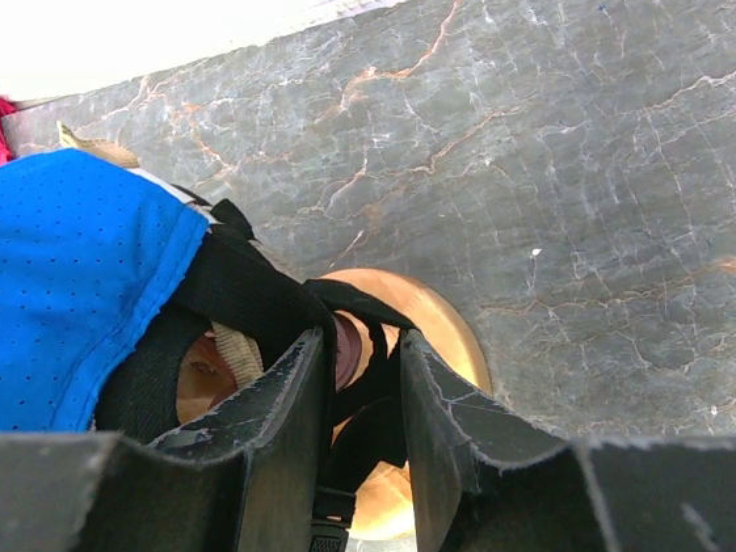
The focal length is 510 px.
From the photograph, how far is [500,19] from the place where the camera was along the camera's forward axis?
29.1 cm

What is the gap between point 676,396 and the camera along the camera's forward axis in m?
0.228

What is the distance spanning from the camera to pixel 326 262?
1.108 ft

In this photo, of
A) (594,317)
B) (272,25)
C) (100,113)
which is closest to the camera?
(594,317)

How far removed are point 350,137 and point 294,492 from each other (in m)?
0.284

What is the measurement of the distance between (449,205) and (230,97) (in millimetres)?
211

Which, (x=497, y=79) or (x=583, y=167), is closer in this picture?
(x=583, y=167)

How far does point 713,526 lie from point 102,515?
0.038 metres

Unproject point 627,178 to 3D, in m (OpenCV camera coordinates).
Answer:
(0.126, -0.047, 0.248)

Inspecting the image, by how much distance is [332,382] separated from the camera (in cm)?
14.6

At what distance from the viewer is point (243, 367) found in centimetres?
13.3

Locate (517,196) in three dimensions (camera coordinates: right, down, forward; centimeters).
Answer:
(8.0, -4.3, 27.6)

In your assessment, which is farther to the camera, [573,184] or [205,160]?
[205,160]

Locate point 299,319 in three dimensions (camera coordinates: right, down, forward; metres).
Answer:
(-0.019, 0.012, 0.139)

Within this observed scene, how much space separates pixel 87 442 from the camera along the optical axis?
3.4 cm

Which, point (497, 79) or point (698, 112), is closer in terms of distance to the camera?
point (698, 112)

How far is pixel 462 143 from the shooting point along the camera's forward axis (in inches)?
11.64

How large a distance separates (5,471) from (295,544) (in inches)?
2.48

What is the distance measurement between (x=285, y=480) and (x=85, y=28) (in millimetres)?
463

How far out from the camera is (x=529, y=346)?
0.265 meters

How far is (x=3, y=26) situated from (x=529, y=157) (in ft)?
1.476

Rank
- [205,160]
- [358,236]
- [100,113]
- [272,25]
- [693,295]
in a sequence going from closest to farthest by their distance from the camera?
[693,295] → [358,236] → [272,25] → [205,160] → [100,113]

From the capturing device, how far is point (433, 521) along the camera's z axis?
7.8cm
